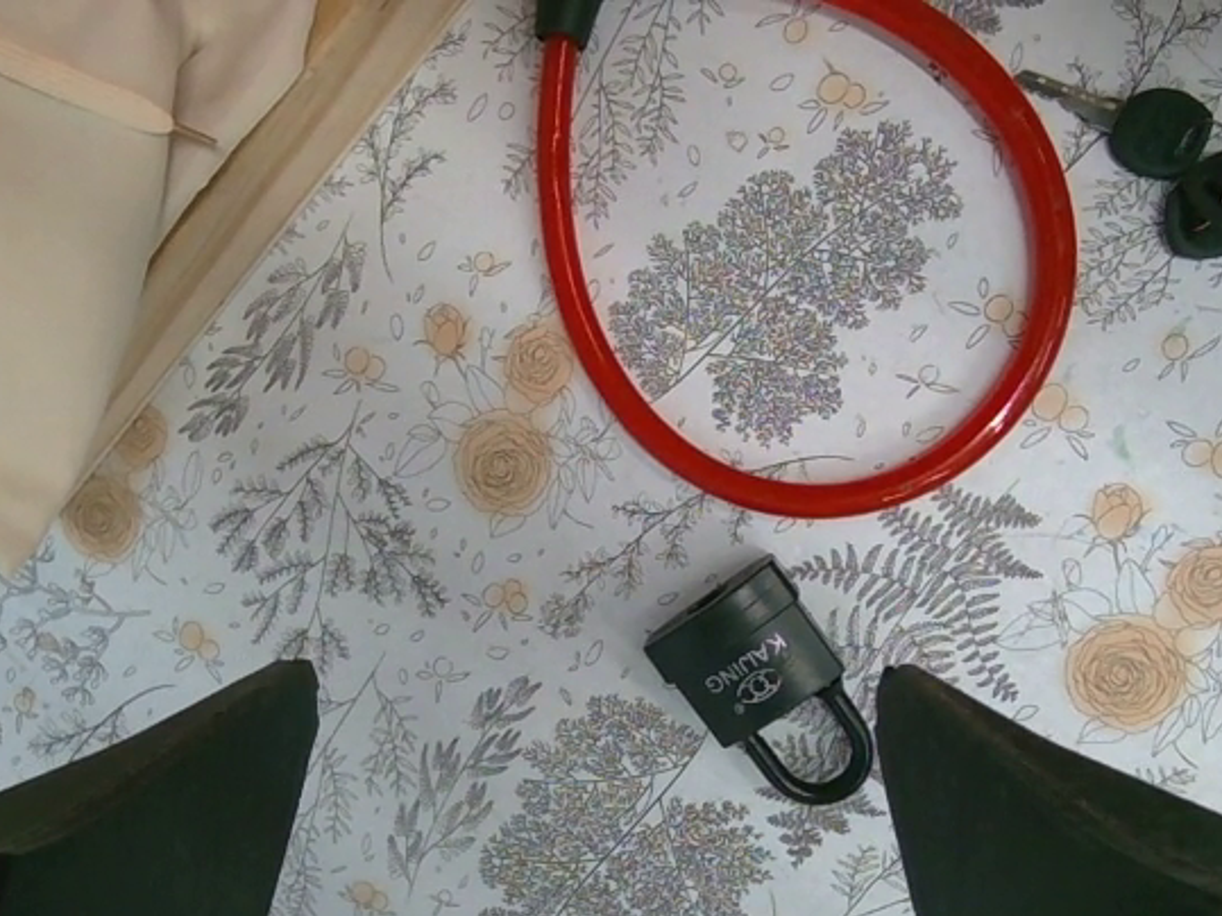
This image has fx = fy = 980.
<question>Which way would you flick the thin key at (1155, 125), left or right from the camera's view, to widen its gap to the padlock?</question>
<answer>Right</answer>
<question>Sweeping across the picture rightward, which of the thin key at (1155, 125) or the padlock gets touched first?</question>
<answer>The padlock</answer>
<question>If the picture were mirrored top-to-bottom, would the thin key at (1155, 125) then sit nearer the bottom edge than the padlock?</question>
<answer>Yes</answer>
